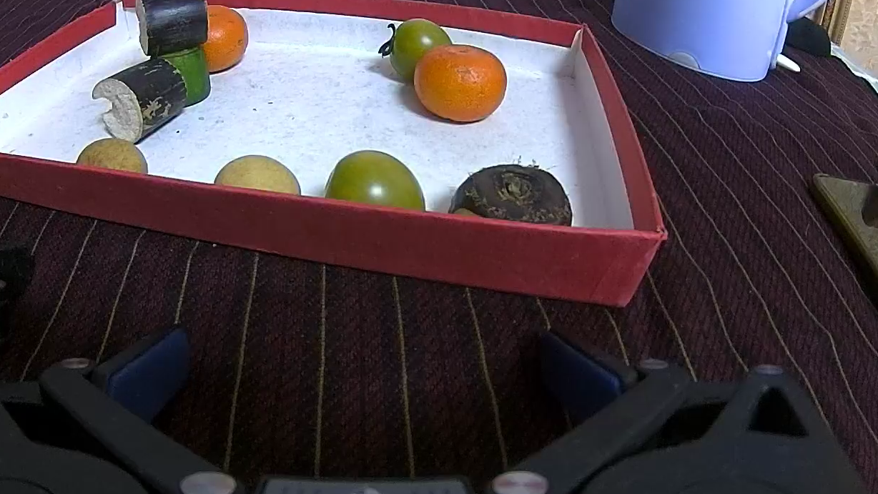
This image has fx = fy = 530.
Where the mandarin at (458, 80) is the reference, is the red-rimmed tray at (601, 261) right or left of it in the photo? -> right
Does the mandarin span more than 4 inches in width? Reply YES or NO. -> NO
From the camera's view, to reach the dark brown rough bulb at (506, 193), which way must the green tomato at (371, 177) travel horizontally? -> right
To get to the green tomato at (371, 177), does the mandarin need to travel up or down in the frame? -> down
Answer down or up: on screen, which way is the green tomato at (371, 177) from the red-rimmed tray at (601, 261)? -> up
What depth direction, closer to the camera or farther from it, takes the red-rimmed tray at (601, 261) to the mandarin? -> farther
